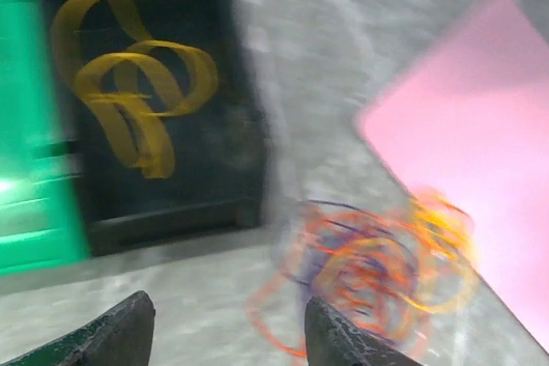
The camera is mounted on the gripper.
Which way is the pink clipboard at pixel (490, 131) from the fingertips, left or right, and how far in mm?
right by 220 millimetres

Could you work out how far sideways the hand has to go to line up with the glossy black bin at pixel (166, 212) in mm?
left by 45 millimetres

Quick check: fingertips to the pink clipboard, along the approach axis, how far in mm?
roughly 251 millimetres

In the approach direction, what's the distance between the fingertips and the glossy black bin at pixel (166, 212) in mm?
roughly 114 millimetres

